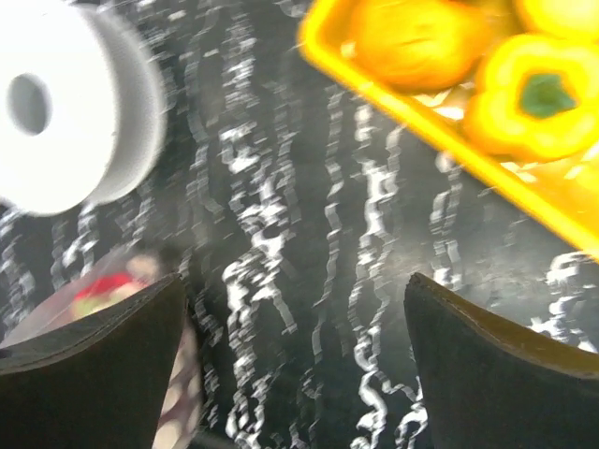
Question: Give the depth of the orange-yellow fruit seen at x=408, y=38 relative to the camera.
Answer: 260 mm

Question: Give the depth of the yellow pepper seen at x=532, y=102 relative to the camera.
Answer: 229 mm

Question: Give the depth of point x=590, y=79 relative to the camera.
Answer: 222 mm

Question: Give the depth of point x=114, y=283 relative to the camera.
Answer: 379 mm

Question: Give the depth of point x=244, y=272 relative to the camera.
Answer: 403 mm

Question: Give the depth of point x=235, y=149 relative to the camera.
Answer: 380 mm

